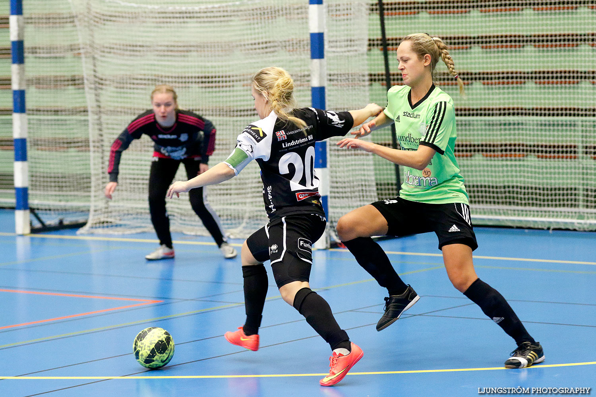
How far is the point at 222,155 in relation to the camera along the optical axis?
19047 millimetres

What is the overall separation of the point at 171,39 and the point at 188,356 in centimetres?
1125

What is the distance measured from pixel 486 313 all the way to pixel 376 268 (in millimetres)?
1053

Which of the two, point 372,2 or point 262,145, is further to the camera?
point 372,2

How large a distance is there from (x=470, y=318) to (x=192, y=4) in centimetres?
1118

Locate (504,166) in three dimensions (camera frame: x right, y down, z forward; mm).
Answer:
(2596, -407, 18750)

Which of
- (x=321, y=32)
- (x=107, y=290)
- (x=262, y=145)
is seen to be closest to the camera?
(x=262, y=145)

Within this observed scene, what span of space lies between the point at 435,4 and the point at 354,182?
12.1 ft

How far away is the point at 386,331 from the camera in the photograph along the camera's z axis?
343 inches

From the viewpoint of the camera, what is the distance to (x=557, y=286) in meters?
11.2

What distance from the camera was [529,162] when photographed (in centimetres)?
1845

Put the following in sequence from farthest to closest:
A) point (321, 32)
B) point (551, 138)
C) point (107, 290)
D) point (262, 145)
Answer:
point (551, 138), point (321, 32), point (107, 290), point (262, 145)

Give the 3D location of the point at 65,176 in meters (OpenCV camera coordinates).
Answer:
(-3.14, -0.30, 20.14)

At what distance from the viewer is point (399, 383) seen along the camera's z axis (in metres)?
6.68

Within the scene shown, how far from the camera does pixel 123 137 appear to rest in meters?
13.9

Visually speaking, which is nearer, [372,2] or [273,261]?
[273,261]

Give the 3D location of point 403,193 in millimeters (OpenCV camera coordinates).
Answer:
(565, -27, 8008)

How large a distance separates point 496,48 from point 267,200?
12140mm

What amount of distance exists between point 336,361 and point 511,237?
10.2 metres

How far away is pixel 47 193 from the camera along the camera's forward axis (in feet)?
66.2

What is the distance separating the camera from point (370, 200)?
1706 cm

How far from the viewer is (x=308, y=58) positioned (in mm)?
17797

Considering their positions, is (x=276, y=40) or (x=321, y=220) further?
(x=276, y=40)
